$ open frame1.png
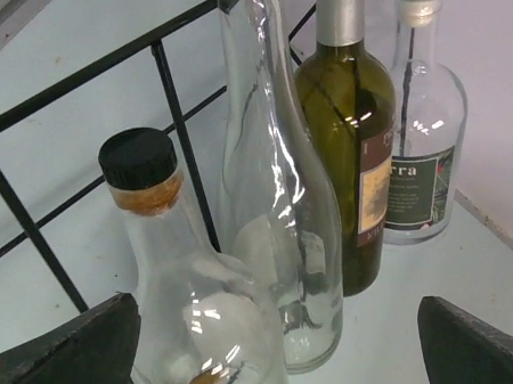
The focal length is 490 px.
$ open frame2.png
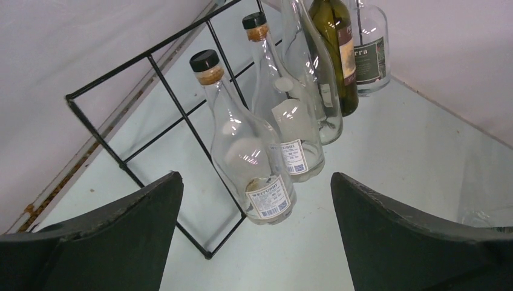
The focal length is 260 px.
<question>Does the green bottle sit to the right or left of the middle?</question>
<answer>right</answer>
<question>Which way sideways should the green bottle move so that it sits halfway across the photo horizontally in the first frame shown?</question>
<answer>left</answer>
